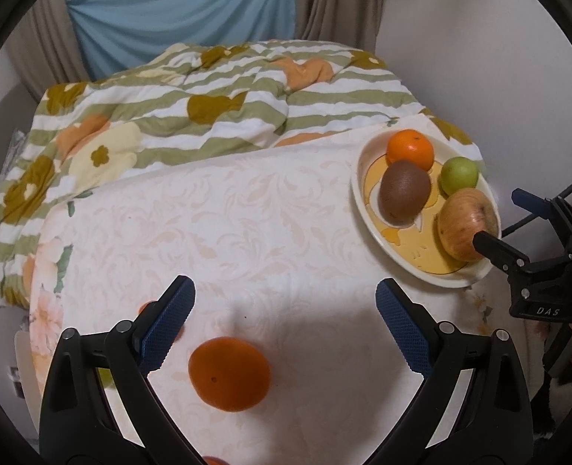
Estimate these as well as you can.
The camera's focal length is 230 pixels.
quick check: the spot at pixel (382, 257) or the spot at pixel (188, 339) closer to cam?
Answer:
spot at pixel (188, 339)
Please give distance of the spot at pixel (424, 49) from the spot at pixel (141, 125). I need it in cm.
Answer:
110.9
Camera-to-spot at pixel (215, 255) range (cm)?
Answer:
20.4
